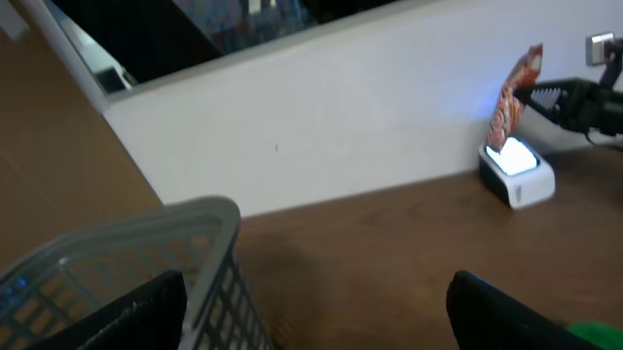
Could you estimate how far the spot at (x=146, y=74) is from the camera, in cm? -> Depth: 70.4 centimetres.
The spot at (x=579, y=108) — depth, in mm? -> Looks like 444 millimetres.
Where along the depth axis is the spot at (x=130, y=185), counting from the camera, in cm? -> The spot at (x=130, y=185) sits about 74.1 centimetres away.
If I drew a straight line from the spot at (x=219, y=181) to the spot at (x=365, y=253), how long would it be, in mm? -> Roughly 403 millimetres.
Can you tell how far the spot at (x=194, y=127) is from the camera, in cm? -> It's about 71.6 centimetres away.
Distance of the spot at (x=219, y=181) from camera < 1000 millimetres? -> yep
